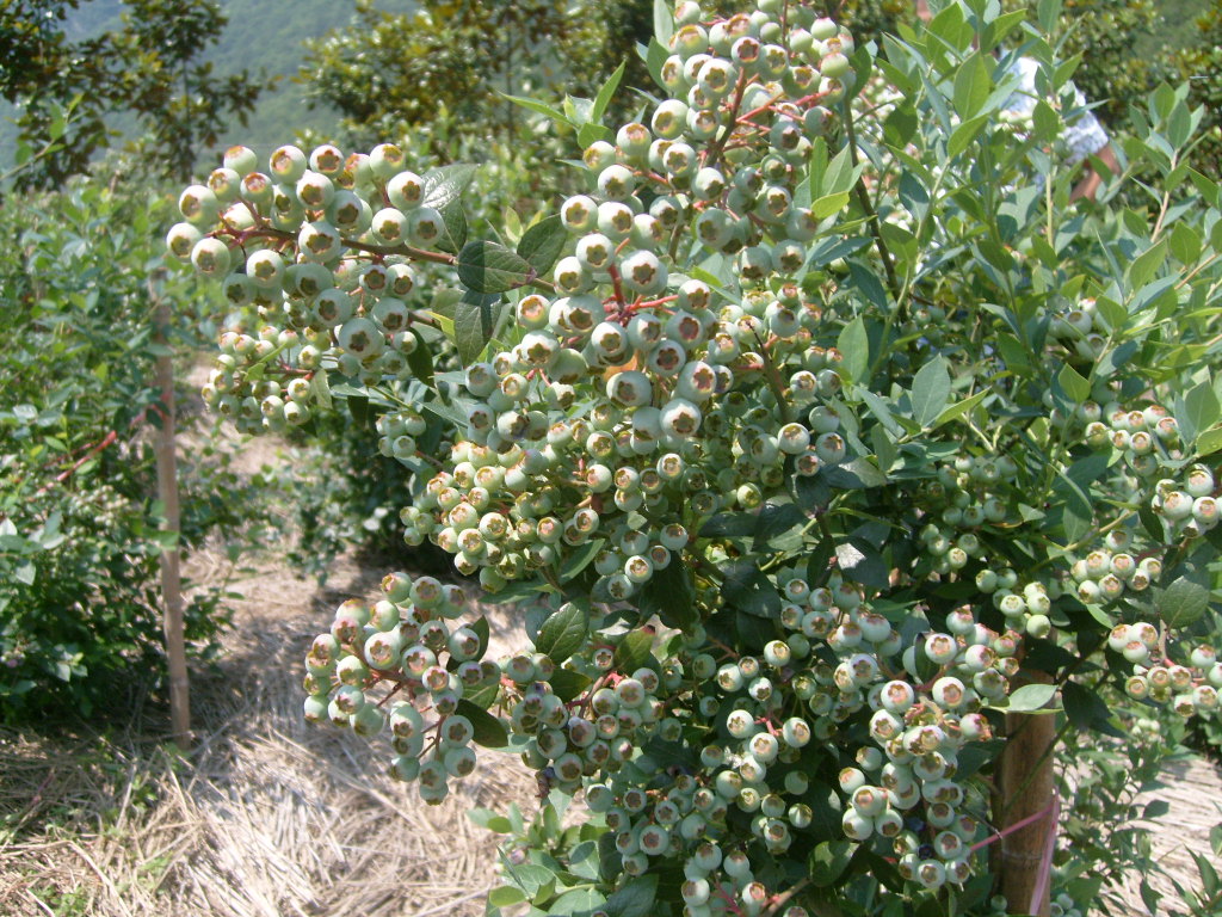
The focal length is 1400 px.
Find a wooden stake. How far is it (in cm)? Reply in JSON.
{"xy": [172, 524], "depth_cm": 275.1}
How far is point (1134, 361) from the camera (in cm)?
139.7
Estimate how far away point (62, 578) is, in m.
2.734
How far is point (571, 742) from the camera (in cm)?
124.0
